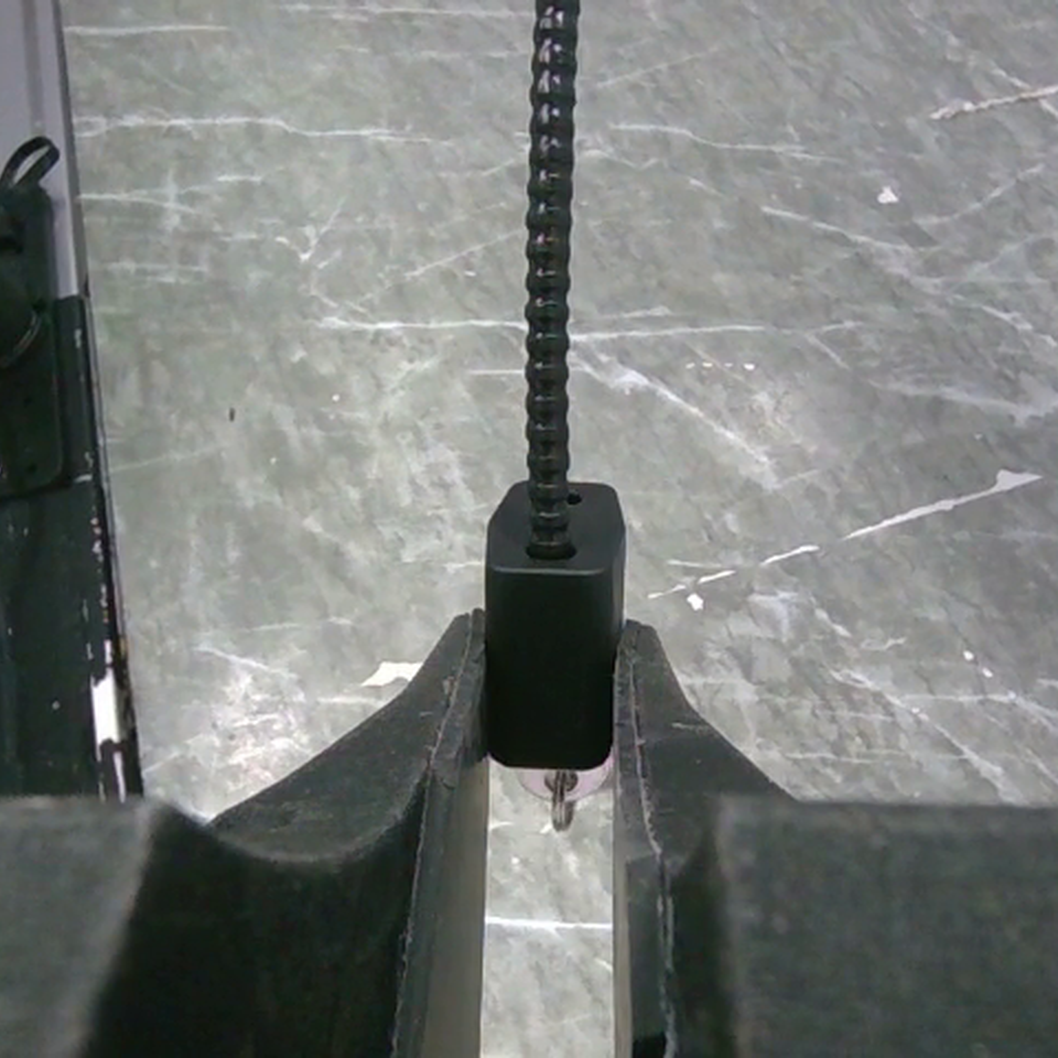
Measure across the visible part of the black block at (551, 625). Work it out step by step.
True size: about 1.7 cm
Endpoints: (488, 625), (620, 625)
Apparent size = 620 - 488 = 132 px
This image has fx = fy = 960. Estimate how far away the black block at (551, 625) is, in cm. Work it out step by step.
Depth = focal length * true size / apparent size = 960 * 1.7 / 132 = 12.4 cm
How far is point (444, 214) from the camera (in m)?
0.531
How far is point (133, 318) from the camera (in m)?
0.512
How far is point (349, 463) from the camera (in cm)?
47.1
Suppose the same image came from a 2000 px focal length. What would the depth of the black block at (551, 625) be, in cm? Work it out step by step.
Depth = focal length * true size / apparent size = 2000 * 1.7 / 132 = 25.8 cm
